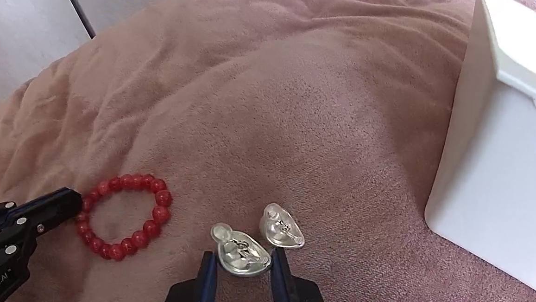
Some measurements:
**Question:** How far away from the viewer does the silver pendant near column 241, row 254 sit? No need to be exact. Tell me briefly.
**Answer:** From the lens, the silver pendant near column 241, row 254 is about 5 inches away.

